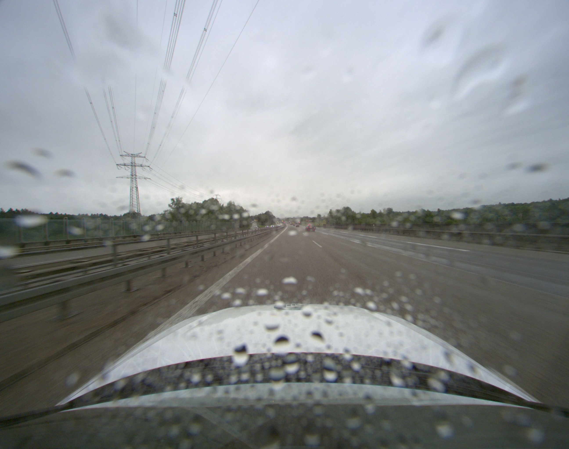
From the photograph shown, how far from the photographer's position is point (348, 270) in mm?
7138

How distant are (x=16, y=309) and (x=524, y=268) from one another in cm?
1227

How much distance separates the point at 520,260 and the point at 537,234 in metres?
8.05

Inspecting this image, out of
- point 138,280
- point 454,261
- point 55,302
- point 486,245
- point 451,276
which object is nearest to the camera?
point 55,302

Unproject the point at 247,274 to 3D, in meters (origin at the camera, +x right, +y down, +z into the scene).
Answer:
(-1.29, 1.60, 6.72)

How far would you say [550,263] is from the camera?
7930 mm

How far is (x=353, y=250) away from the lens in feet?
40.9

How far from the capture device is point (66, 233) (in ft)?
78.2

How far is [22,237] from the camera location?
19.9 meters

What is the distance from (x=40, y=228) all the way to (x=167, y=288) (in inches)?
1083

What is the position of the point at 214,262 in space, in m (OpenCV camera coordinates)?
(-2.98, 1.58, 8.61)

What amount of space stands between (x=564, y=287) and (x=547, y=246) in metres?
11.1

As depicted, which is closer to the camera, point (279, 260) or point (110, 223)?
point (279, 260)

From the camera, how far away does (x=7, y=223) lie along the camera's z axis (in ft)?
61.7

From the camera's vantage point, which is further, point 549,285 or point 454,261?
point 454,261

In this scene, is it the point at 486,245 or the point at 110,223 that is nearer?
the point at 486,245

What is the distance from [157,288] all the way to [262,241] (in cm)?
1479

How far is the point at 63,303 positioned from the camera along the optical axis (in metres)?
3.13

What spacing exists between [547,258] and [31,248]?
35941 millimetres

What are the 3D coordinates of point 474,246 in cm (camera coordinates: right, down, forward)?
(1214, 151, 1389)

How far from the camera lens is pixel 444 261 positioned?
28.6 feet

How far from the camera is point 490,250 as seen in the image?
12.0 meters

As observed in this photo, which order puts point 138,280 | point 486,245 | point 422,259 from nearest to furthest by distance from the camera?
point 138,280 < point 422,259 < point 486,245
